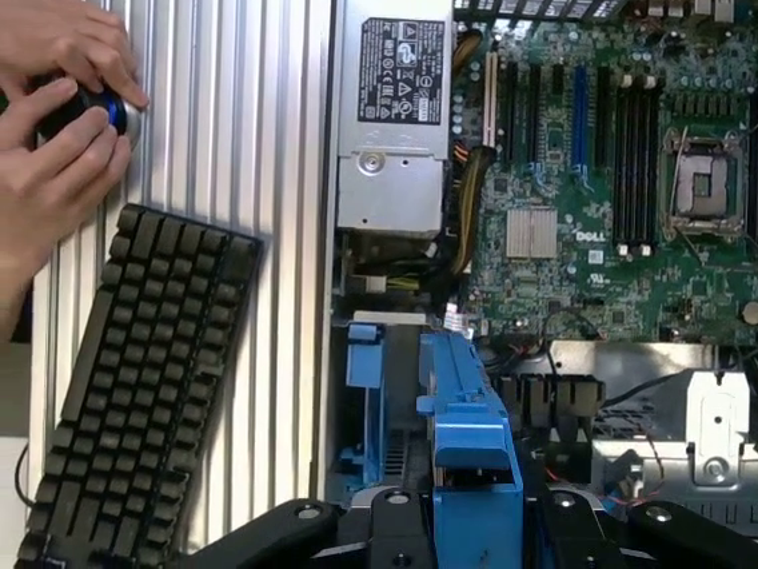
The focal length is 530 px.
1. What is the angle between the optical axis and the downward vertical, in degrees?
6°
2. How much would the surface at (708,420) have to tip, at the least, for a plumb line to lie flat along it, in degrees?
86°
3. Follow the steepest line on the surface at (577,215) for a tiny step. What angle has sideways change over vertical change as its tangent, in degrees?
87°
